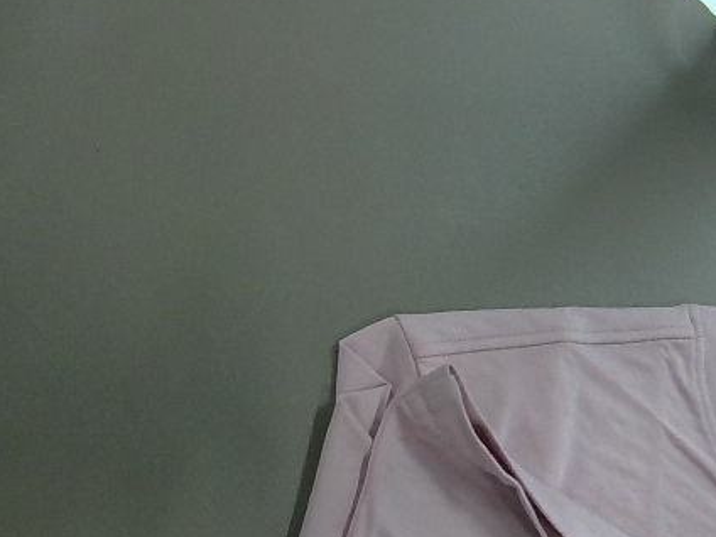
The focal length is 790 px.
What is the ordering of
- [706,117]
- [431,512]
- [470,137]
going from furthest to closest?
[706,117] > [470,137] > [431,512]

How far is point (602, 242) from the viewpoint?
12.83 inches

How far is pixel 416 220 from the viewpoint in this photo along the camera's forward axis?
11.76 inches

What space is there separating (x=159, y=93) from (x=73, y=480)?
138 millimetres

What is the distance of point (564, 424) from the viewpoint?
283 mm

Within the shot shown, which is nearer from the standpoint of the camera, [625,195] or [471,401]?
[471,401]

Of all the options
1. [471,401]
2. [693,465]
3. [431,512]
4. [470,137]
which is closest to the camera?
[431,512]

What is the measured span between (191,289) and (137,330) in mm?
22

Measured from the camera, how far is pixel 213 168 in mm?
278

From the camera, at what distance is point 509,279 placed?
302mm

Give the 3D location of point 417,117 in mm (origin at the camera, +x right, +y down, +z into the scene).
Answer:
(25, -62, 320)

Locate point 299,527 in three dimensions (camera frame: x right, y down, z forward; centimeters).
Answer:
(-1.8, 7.8, 23.8)

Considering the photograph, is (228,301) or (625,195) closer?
(228,301)

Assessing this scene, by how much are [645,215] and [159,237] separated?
0.679 ft

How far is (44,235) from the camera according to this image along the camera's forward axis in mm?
248

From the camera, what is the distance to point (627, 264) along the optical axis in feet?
1.068

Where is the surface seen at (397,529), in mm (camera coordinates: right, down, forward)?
(12, 81, 246)

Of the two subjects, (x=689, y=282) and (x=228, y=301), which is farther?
(x=689, y=282)

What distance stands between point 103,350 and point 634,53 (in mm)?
288

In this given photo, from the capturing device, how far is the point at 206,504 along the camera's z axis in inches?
9.12

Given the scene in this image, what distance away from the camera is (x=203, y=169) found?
0.277 metres

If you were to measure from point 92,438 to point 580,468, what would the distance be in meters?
0.164

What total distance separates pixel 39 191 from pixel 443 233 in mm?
144
